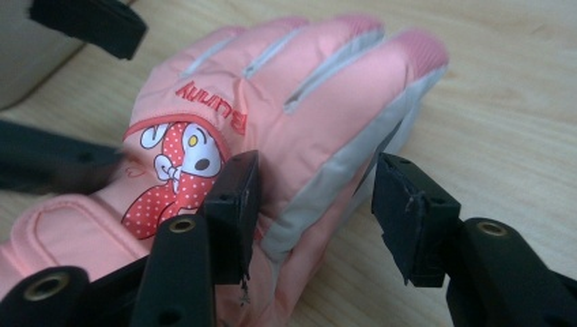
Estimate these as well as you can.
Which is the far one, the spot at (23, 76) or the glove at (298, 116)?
the spot at (23, 76)
